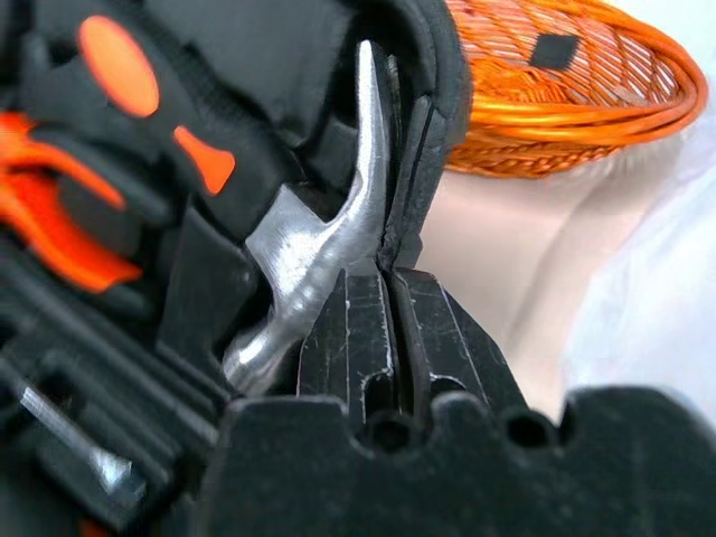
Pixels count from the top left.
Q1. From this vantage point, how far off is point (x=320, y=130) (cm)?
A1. 12.1 cm

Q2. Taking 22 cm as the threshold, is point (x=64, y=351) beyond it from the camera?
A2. no

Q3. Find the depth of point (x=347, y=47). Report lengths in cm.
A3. 10.9 cm

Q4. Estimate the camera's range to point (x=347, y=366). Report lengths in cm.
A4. 6.8 cm

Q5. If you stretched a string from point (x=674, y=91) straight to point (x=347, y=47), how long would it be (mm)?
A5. 246 mm

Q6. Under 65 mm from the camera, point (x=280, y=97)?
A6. no

